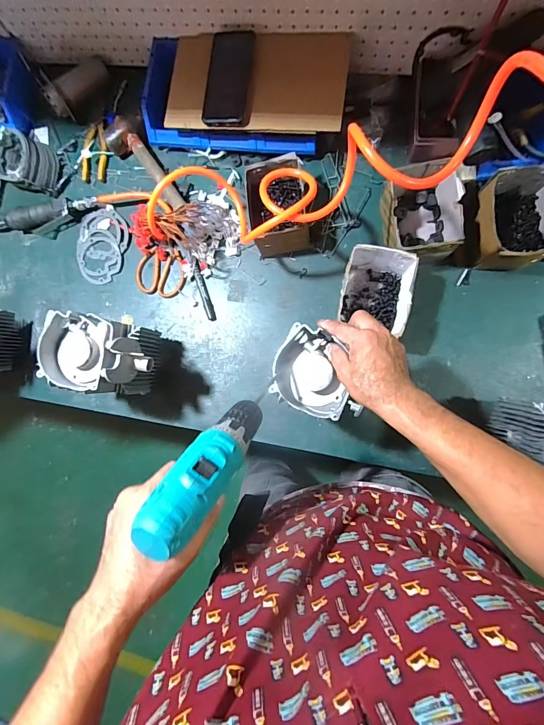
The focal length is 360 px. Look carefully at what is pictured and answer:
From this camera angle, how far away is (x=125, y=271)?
29.90 inches

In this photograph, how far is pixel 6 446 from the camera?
1.547m

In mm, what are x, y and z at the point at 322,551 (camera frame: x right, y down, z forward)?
(42, 158, 302)

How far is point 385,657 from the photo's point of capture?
0.607 feet

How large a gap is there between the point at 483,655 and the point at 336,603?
0.095 metres

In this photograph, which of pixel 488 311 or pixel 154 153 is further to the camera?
pixel 154 153

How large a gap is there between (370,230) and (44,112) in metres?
0.818

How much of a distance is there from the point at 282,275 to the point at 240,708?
2.057 feet

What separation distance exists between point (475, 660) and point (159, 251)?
75.7 centimetres

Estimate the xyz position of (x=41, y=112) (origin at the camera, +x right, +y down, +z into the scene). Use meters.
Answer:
(-0.543, -0.589, 0.849)

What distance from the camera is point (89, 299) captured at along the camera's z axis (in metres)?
0.768

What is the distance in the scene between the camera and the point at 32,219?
2.473ft

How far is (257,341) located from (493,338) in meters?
0.439

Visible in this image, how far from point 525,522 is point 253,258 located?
23.44 inches

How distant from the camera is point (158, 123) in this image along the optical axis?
2.338 ft

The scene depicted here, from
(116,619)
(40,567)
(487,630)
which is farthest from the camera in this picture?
(40,567)

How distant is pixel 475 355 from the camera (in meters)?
0.660

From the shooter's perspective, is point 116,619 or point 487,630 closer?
point 487,630

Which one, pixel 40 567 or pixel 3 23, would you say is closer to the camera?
pixel 3 23

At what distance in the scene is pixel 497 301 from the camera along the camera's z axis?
662 mm

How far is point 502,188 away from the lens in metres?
0.610

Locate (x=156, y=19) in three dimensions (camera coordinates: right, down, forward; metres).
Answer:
(-0.212, -0.631, 0.661)

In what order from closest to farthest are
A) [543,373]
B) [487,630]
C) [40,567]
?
[487,630] → [543,373] → [40,567]
